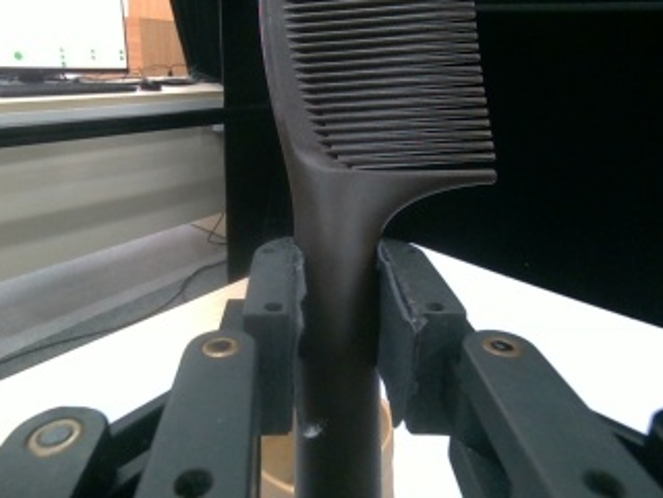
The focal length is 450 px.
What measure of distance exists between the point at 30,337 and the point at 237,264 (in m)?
0.685

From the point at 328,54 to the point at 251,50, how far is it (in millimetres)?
1229

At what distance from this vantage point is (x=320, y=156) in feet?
0.285

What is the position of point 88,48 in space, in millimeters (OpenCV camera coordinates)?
(-806, -663, 1416)

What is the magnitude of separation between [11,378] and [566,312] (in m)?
0.513

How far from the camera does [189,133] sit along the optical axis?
1.541 meters

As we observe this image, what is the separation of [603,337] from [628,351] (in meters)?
0.023

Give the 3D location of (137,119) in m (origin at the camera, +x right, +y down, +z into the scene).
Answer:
(-0.443, -0.296, 0.990)

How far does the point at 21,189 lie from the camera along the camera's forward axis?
3.805 feet

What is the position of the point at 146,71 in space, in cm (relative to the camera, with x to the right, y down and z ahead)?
(-78.5, -75.0, 183.2)

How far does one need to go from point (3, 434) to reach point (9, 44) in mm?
1415

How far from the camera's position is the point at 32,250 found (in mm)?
1231

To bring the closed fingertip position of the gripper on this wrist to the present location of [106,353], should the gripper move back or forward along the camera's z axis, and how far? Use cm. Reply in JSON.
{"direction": "forward", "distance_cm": 26.2}

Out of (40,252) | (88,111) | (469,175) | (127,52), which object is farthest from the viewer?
(127,52)

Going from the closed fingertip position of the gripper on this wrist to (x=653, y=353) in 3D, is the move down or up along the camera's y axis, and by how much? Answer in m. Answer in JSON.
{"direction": "down", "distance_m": 0.086}

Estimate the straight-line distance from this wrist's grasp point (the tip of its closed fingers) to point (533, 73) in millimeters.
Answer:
918

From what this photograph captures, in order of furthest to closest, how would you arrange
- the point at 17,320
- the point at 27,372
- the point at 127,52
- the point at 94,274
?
the point at 94,274 > the point at 127,52 > the point at 17,320 > the point at 27,372

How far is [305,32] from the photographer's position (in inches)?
3.54

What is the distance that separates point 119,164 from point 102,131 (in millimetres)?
474

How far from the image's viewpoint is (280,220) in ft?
4.862

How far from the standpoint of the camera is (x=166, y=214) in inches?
62.01

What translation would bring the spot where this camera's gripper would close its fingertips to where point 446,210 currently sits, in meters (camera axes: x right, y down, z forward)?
(0.258, -0.095, 0.932)

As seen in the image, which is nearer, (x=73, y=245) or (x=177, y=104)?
(x=177, y=104)

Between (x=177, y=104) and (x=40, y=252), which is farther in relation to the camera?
(x=40, y=252)

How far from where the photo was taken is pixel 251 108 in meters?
1.240

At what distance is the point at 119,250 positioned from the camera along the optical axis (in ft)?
6.245

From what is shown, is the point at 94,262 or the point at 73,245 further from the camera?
the point at 94,262
